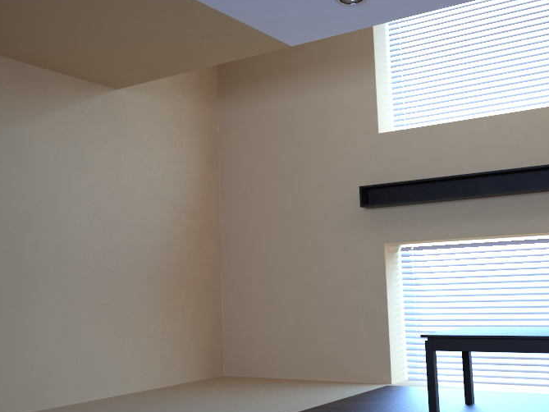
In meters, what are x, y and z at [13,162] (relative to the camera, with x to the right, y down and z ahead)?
(-2.25, -0.37, 6.23)

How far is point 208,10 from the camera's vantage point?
5348 millimetres

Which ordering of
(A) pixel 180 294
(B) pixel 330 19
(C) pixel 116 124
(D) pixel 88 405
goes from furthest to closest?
(A) pixel 180 294 → (C) pixel 116 124 → (D) pixel 88 405 → (B) pixel 330 19

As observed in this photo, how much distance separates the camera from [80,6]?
5187mm

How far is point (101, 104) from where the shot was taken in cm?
715

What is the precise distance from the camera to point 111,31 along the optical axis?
5715 millimetres

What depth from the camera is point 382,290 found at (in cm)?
739

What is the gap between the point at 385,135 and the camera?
7.50 m

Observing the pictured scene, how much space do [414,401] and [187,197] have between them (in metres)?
3.41

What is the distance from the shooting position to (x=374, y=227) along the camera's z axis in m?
7.49

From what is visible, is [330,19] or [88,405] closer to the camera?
[330,19]

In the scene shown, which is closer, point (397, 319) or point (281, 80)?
point (397, 319)

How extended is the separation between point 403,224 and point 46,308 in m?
3.50

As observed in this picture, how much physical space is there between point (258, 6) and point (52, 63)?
2205mm

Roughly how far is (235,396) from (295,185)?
8.10 feet

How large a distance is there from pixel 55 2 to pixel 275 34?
5.77ft

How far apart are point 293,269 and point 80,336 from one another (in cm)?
244

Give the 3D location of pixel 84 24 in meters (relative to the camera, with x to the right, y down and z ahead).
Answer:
(-1.46, -1.39, 5.54)

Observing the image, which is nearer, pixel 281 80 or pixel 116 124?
pixel 116 124

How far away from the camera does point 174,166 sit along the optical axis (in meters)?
7.99

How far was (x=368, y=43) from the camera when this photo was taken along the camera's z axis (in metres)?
7.69

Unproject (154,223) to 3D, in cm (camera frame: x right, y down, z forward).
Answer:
(-126, 18, 764)

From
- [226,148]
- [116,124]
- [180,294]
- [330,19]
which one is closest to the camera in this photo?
[330,19]
